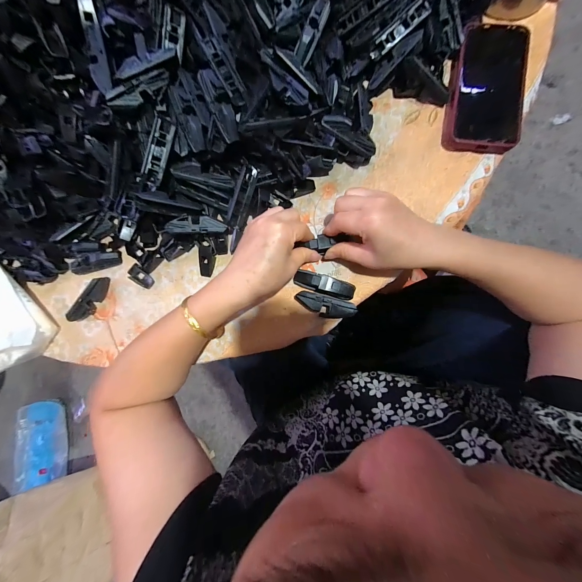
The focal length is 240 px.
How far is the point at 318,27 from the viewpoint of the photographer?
293 mm

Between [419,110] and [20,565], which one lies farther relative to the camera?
[20,565]

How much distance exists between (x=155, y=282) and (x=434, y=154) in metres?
0.397

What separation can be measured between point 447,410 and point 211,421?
1.035 m

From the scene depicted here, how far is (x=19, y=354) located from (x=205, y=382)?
0.796 m

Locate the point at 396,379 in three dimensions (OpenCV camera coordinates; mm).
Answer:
(138, 117, 321)

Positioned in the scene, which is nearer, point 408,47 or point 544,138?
point 408,47

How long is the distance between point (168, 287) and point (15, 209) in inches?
8.00

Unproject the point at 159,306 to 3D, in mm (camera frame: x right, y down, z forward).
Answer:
(-180, 21, 336)

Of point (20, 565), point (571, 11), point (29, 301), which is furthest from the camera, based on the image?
point (571, 11)

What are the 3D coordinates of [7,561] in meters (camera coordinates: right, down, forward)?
(-0.794, 0.757, 0.684)

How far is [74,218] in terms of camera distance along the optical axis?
0.327 metres

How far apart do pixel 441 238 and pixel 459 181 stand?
11.1 centimetres

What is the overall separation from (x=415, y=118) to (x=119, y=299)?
0.460 metres

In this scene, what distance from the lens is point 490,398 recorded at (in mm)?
255

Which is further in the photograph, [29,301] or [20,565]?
[20,565]

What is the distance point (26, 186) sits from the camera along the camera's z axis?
0.305 m

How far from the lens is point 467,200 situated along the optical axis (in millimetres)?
296

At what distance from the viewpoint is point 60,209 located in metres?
0.324

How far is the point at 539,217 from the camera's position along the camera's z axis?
2.941 feet

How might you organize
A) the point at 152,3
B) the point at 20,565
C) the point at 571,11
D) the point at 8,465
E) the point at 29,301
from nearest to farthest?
1. the point at 152,3
2. the point at 29,301
3. the point at 20,565
4. the point at 571,11
5. the point at 8,465

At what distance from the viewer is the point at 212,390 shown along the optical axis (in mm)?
1070

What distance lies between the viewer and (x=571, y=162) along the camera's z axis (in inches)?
32.59
